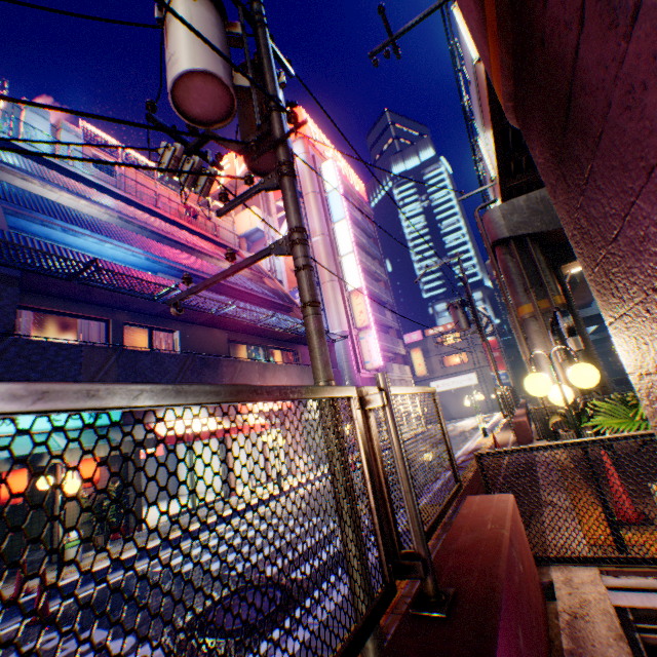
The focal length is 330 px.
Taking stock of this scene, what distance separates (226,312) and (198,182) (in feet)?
28.7

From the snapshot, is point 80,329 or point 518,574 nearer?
point 518,574

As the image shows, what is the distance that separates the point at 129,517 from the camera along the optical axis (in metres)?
10.4

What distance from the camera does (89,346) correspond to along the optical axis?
30.2 ft

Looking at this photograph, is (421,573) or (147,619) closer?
(421,573)

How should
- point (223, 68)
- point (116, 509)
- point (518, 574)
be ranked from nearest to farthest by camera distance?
point (518, 574) → point (223, 68) → point (116, 509)

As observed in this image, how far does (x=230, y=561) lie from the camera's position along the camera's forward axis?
677 centimetres

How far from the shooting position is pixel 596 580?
10.0 ft

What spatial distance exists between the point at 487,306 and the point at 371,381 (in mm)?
52930

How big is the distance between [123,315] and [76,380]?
3.57 metres

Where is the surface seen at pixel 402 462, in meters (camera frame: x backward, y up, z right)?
(-1.99, -0.81, 0.45)

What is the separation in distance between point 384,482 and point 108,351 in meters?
10.1

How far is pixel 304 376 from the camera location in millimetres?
17875

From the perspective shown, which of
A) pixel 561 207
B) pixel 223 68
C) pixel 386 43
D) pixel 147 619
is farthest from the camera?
pixel 386 43

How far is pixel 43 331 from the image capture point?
32.4 feet

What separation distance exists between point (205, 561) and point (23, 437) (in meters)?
5.57

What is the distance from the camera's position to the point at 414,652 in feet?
4.88

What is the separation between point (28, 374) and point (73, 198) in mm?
10132

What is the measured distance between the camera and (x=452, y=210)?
77312mm

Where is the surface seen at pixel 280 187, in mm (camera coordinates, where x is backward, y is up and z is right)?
(-3957, 1700, -575)

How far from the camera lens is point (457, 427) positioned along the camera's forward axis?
96.0 ft

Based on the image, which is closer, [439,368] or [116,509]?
[116,509]

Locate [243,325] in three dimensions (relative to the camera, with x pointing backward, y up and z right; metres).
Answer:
(-15.72, 0.12, -4.05)
